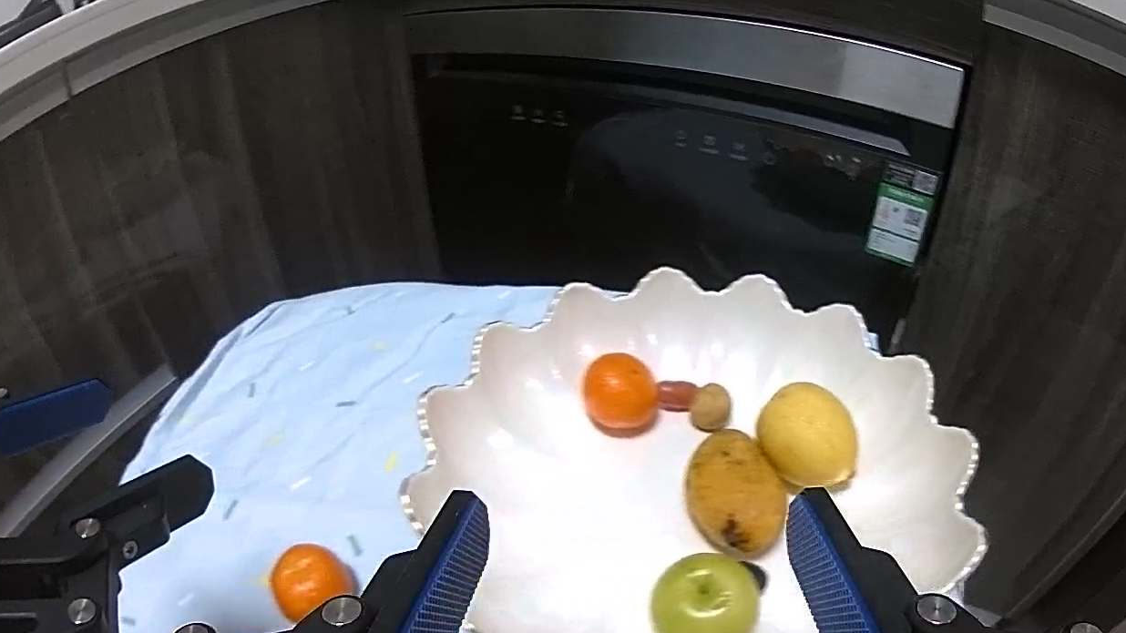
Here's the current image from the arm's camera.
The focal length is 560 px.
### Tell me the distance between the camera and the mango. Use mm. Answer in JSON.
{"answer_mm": 264}

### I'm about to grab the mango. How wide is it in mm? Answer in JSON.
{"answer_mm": 49}

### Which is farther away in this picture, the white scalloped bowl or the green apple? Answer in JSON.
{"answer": "white scalloped bowl"}

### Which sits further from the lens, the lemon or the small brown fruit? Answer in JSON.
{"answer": "small brown fruit"}

